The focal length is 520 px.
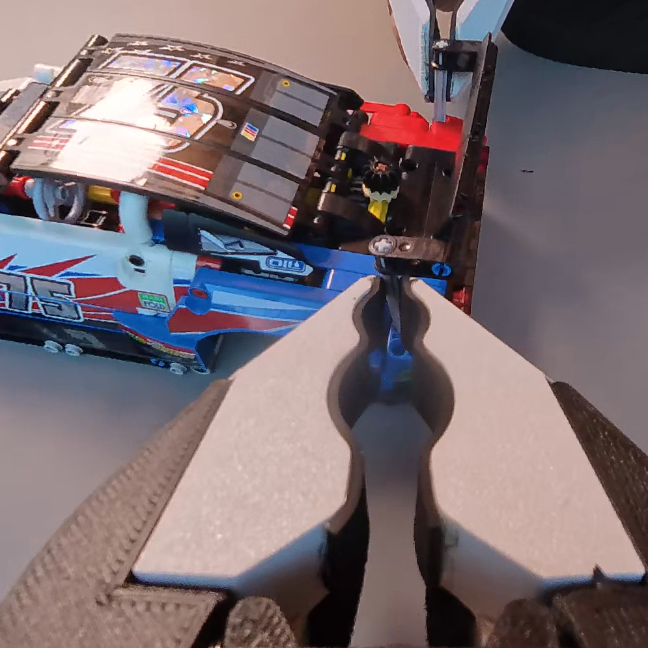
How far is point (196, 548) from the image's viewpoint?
0.07 metres

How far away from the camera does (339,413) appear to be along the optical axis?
90 mm

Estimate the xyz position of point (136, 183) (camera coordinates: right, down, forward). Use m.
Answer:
(-0.052, -0.041, 0.163)

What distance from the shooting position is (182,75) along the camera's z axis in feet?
0.61

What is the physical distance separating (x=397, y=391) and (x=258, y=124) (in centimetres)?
10.4

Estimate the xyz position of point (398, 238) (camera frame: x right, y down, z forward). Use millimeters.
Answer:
(23, -24, 149)

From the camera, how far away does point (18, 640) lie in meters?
0.06

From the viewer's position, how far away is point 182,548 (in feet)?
0.23

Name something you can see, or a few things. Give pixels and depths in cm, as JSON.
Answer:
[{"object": "lego car", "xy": [122, 210], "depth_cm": 17.3}]

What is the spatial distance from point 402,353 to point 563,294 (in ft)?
0.32

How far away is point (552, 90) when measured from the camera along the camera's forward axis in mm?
288

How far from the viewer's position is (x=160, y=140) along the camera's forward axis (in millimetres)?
172

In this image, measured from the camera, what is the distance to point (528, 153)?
261mm
